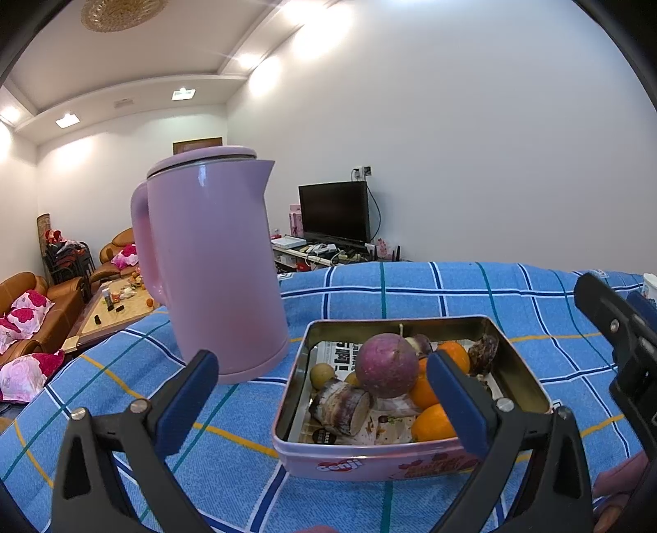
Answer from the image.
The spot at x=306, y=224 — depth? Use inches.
87.5 in

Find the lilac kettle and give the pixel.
x=214, y=267

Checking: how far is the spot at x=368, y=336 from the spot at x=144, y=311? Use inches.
55.4 in

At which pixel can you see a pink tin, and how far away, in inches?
x=369, y=458, 4.6 in

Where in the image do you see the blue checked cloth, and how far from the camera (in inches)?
x=410, y=287, 12.8 in

